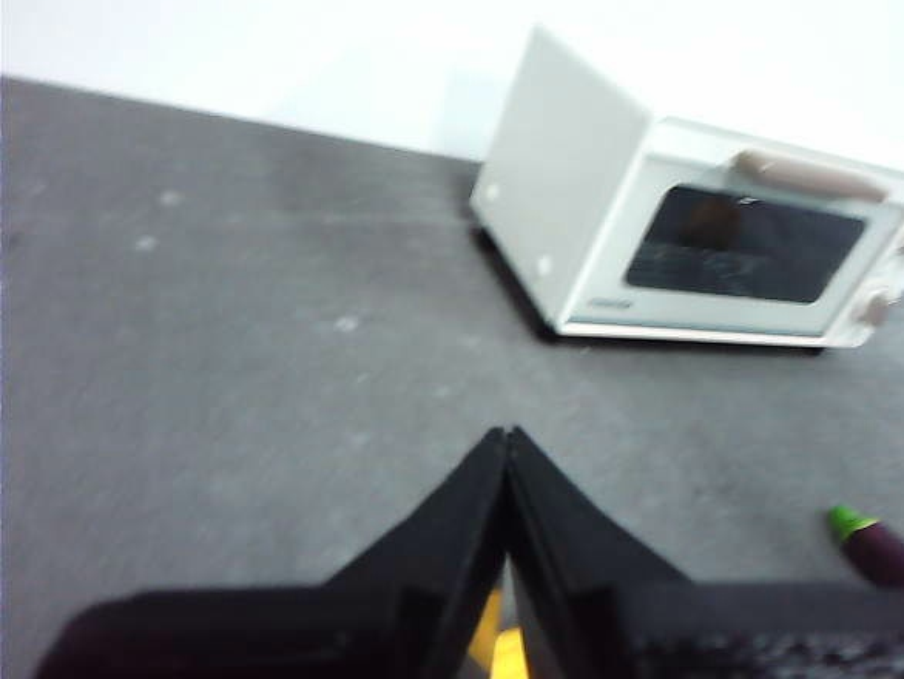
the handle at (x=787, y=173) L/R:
right
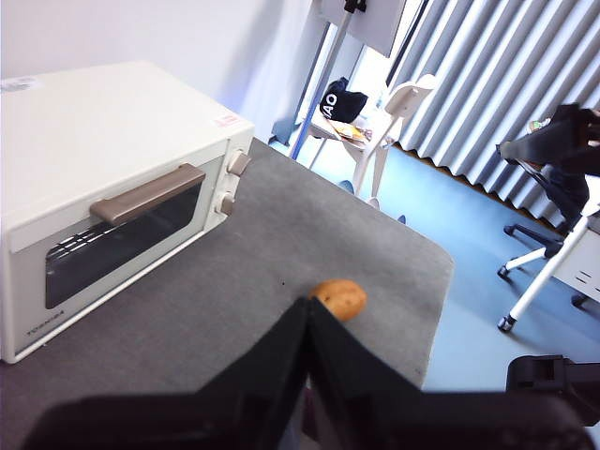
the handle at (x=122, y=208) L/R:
left
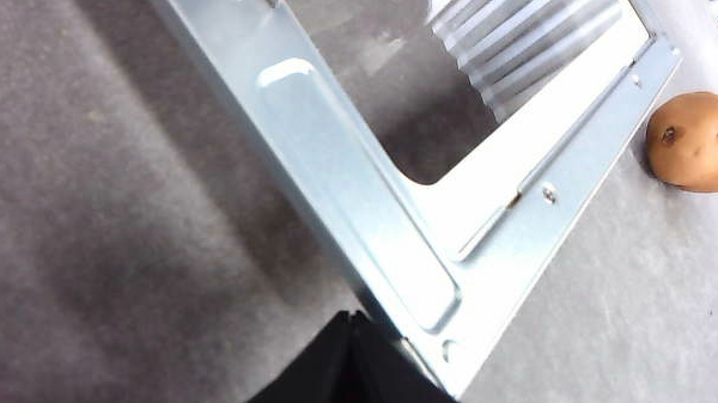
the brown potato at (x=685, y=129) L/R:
right
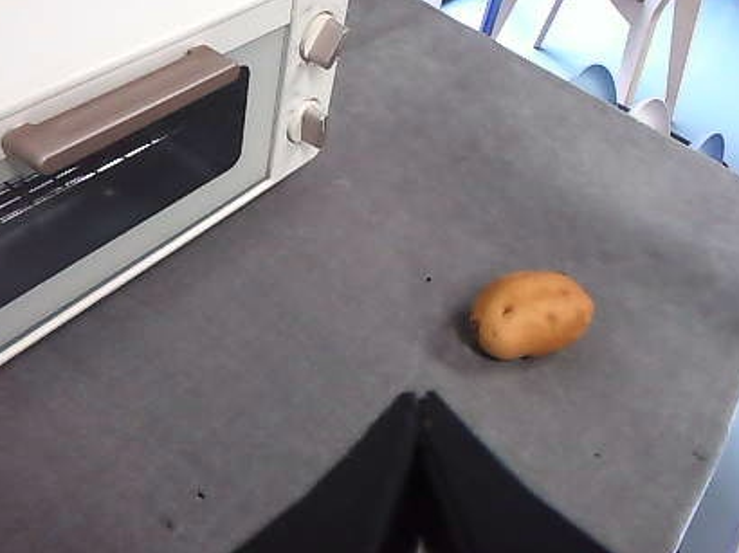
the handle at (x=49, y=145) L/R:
left
